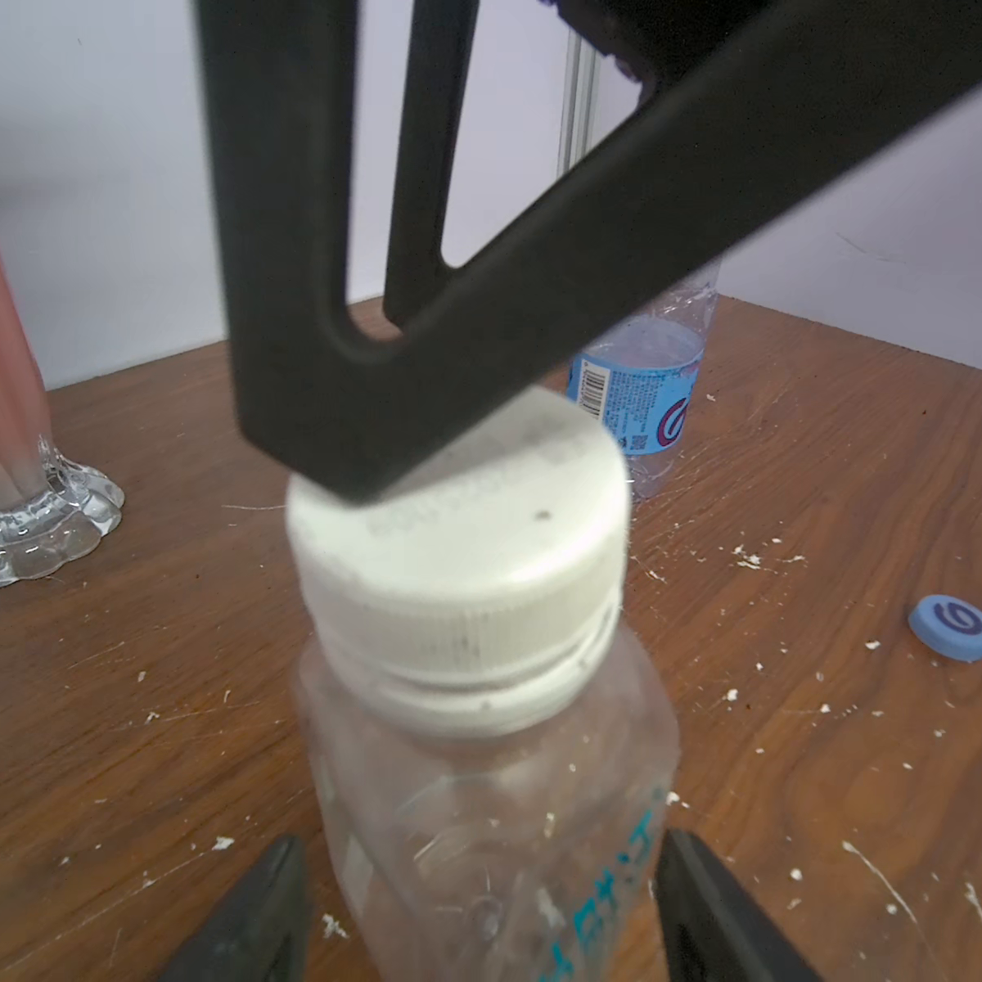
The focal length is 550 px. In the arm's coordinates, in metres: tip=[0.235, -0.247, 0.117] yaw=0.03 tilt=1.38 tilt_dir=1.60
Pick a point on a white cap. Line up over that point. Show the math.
White cap: pixel (458, 552)
Where the gripper would land: (472, 847)
Gap right in the image ≈ -0.002 m
Gap up in the image ≈ 0.002 m
Image right, in the arm's axes = (cos(yaw), sin(yaw)) = (cos(0.03), sin(0.03)) = (1.000, 0.030)
Image up, in the arm's axes = (-sin(yaw), cos(yaw)) = (-0.030, 1.000)
Move = gap right × image right + gap up × image up = -0.002 × (1.000, 0.030) + 0.002 × (-0.030, 1.000) = (-0.002, 0.002) m
New position = tip + move = (0.235, -0.247) + (-0.002, 0.002) = (0.233, -0.245) m
Distance to move = √((-0.002)² + 0.002²) = 0.003 m
Lined up before the move (within 0.02 m)? 0.003 < 0.02, so yes
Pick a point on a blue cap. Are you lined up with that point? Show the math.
Blue cap: pixel (952, 625)
Where the gripper would land: (472, 847)
Gap right in the image ≈ 0.229 m
Gap up in the image ≈ 0.138 m
Image right, in the arm's axes = (cos(yaw), sin(yaw)) = (cos(0.03), sin(0.03)) = (1.000, 0.030)
Image up, in the arm's axes = (-sin(yaw), cos(yaw)) = (-0.030, 1.000)
Move = gap right × image right + gap up × image up = 0.229 × (1.000, 0.030) + 0.138 × (-0.030, 1.000) = (0.225, 0.145) m
New position = tip + move = (0.235, -0.247) + (0.225, 0.145) = (0.460, -0.102) m
Distance to move = √(0.225² + 0.145²) = 0.268 m
Lined up (within 0.02 m)? 0.268 ≥ 0.02, so no
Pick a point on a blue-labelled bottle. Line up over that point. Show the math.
Blue-labelled bottle: pixel (646, 391)
Where the gripper would land: (472, 847)
Gap right in the image ≈ 0.094 m
Gap up in the image ≈ 0.232 m
Image right, in the arm's axes = (cos(yaw), sin(yaw)) = (cos(0.03), sin(0.03)) = (1.000, 0.030)
Image up, in the arm's axes = (-sin(yaw), cos(yaw)) = (-0.030, 1.000)
Move = gap right × image right + gap up × image up = 0.094 × (1.000, 0.030) + 0.232 × (-0.030, 1.000) = (0.087, 0.235) m
New position = tip + move = (0.235, -0.247) + (0.087, 0.235) = (0.322, -0.012) m
Distance to move = √(0.087² + 0.235²) = 0.251 m
Lined up before the move (within 0.02 m)? 0.251 ≥ 0.02, so no
